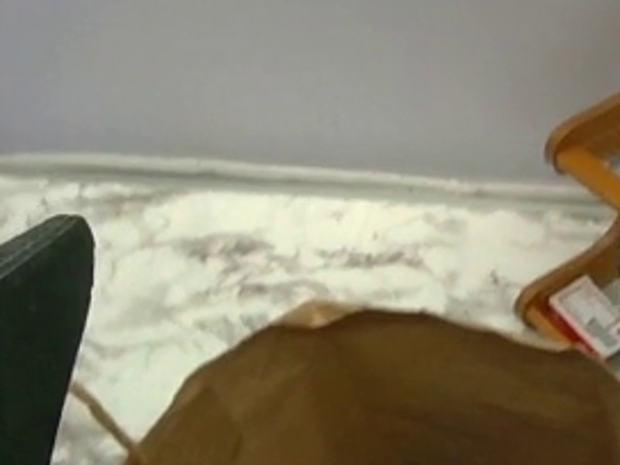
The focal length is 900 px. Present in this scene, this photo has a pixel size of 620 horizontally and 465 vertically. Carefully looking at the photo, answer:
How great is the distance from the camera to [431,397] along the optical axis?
39.4 cm

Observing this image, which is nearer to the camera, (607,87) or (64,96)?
(607,87)

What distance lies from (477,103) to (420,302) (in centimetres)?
18.2

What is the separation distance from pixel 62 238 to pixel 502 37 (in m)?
0.64

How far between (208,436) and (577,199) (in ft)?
1.70

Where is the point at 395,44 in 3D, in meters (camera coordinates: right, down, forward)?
(0.074, -0.163, 0.766)

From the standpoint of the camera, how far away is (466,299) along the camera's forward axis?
2.415ft

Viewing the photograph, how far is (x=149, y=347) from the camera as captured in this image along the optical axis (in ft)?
2.58

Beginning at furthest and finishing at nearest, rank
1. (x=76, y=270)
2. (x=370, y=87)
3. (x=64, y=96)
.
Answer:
(x=64, y=96) > (x=370, y=87) > (x=76, y=270)

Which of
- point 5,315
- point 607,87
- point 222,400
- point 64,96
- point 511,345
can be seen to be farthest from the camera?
point 64,96

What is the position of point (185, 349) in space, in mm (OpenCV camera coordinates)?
(-101, 95, 773)

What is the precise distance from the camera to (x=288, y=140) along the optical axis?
2.936ft

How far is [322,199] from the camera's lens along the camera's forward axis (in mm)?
869

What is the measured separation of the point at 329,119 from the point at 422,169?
0.334ft

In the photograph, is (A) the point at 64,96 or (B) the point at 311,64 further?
(A) the point at 64,96

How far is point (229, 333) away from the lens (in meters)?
0.77

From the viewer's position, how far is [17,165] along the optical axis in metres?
1.03

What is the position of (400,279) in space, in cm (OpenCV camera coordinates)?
(7.7, 3.9, 77.1)

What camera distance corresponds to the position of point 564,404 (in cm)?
35.1

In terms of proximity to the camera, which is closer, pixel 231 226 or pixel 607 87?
pixel 607 87

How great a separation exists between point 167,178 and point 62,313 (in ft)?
2.70

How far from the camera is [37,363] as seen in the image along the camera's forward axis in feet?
0.43

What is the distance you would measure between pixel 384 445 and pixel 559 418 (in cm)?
10.6
